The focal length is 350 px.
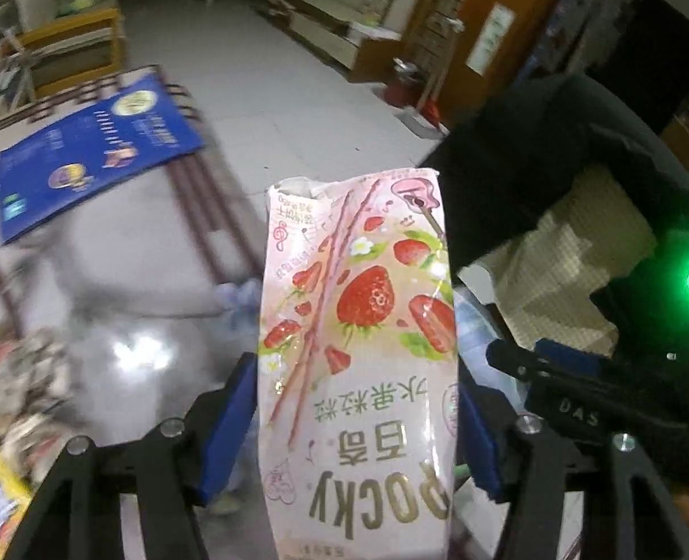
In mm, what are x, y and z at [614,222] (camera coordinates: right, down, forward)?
(417, -86, 415)

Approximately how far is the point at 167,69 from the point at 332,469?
2524 mm

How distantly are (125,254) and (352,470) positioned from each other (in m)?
0.273

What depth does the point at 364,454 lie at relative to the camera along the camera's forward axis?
0.086 metres

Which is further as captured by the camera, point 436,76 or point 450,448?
point 436,76

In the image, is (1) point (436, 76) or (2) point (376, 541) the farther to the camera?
(1) point (436, 76)

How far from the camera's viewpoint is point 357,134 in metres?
1.804

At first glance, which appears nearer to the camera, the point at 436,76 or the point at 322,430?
the point at 322,430

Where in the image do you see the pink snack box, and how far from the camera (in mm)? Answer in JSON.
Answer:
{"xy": [359, 367], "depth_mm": 98}

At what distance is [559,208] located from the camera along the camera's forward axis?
0.491 meters

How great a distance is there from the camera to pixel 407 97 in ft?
6.760

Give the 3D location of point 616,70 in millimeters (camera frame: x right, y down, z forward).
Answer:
(2657, -2026, 2124)

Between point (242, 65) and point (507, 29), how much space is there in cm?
174.4

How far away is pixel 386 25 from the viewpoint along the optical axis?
2.155 m

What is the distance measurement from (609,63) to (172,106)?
3828 millimetres

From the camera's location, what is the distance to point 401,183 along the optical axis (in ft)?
0.423

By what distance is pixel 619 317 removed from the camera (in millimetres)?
392

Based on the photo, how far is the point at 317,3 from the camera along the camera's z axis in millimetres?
2206
